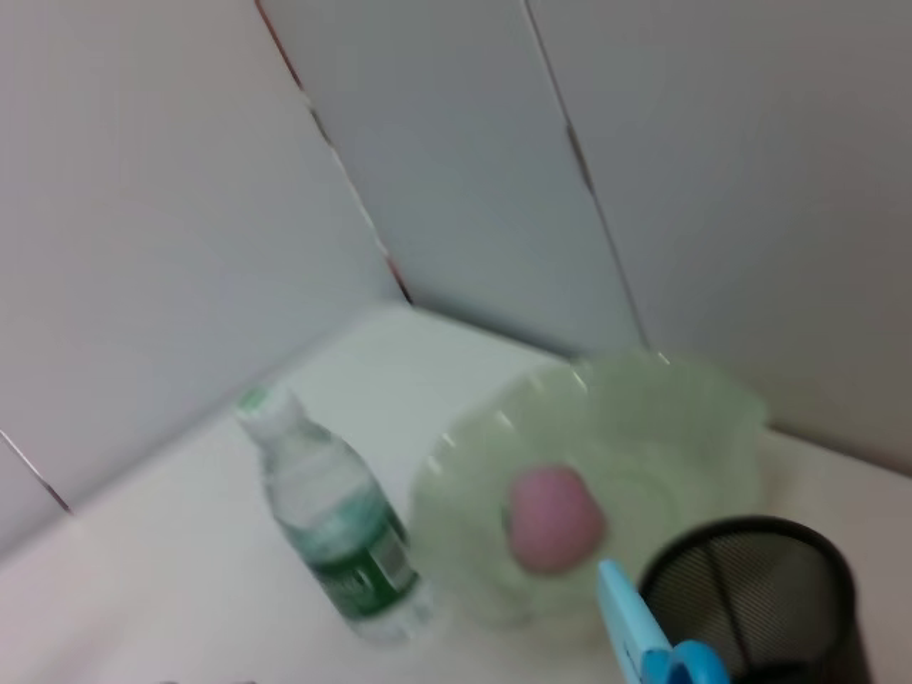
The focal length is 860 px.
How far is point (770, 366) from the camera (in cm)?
51.7
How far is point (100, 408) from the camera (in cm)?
83.2
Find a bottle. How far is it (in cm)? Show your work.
Location: (334, 513)
Endpoints: (288, 539), (378, 485)
Span in the image = sqrt((378 - 288)^2 + (539 - 485)^2) = 105 px
Physical span: about 5.8 cm
Depth = focal length * physical span / span in the image = 860 * 5.8 / 105 = 47.5 cm
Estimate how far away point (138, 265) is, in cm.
81.3
